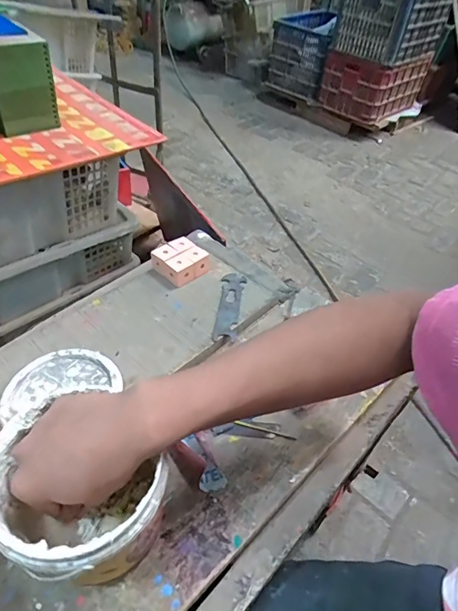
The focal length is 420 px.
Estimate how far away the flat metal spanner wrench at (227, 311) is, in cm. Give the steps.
Edge pixels: (235, 272), (224, 337)
Real size across the line of sight ≈ 9.1 cm
Size in pixels = √((235 − 224)² + (337 − 272)²) = 66 px
Depth = focal length × real size ÷ size in pixels = 420 × 9.1 ÷ 66 = 57.9 cm
